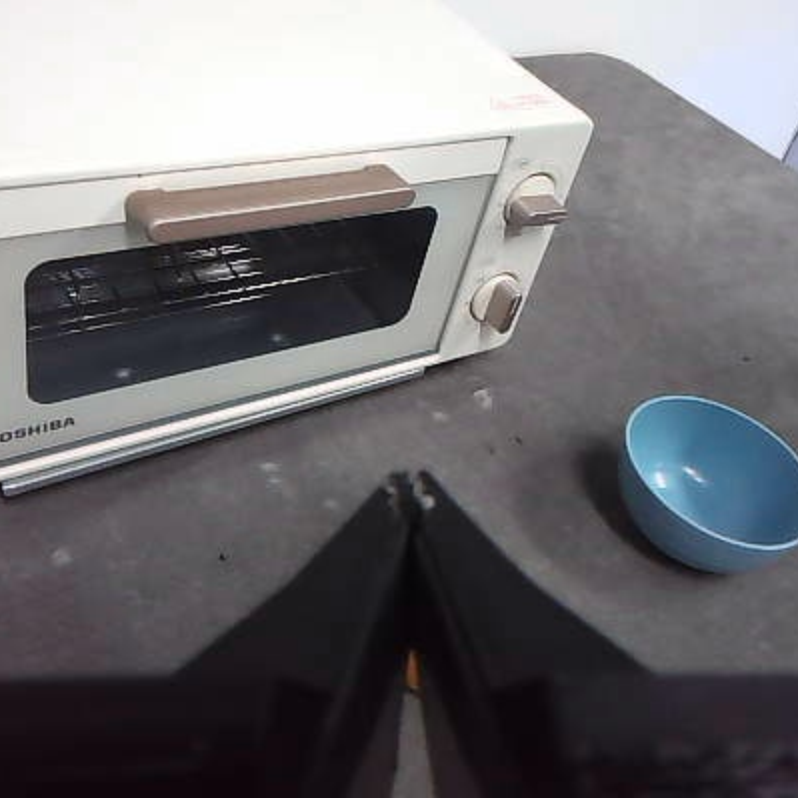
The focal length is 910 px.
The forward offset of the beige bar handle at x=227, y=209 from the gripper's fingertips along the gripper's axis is 28.2 cm.
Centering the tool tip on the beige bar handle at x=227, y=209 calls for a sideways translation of 8.0 cm to the left.
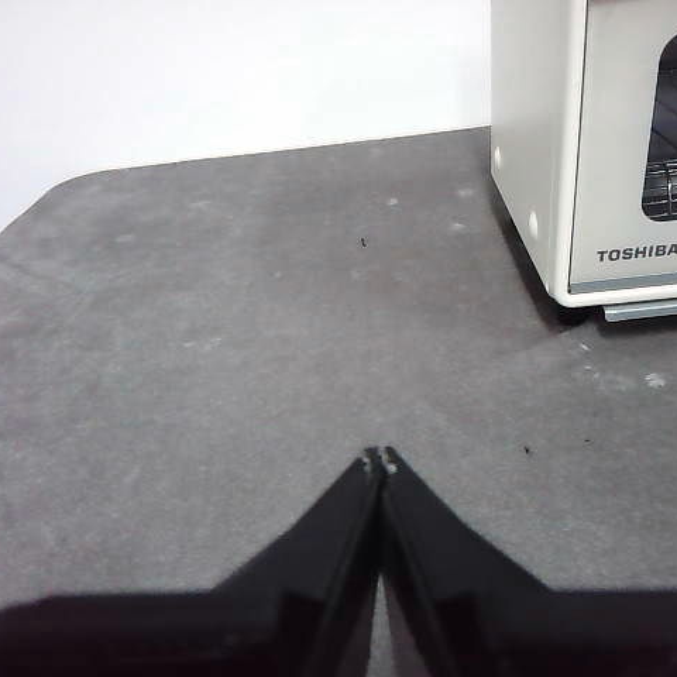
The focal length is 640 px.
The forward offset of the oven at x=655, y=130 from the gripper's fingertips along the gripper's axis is 20.6 cm.
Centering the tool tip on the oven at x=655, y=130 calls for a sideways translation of 12.6 cm to the right.
